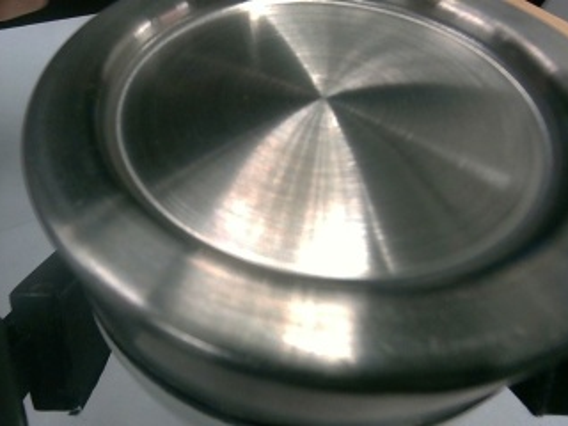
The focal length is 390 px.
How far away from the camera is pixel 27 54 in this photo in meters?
0.331

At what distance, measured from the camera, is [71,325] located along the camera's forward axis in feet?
0.234

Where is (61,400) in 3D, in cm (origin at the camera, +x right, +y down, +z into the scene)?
(-4.5, 3.8, 7.4)

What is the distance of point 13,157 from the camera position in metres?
0.256

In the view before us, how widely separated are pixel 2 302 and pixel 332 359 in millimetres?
211

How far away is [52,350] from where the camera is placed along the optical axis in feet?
0.230

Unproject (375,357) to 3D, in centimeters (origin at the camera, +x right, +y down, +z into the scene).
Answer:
(1.3, 2.0, 5.6)

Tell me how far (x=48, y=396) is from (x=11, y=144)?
257 mm

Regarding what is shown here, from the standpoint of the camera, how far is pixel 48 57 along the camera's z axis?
32.9 centimetres

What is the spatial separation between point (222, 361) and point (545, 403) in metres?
0.070

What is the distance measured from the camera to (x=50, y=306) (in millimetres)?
67

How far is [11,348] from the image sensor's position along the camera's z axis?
63 millimetres

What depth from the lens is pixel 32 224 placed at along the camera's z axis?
224 millimetres

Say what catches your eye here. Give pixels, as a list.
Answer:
- brushed steel lid (327, 167)

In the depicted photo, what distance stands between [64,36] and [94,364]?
379 millimetres
